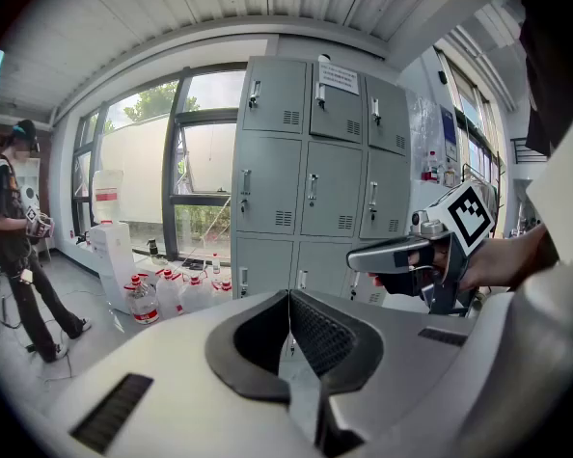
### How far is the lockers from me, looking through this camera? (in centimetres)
~60.3 centimetres.

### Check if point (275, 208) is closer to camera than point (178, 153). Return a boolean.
True

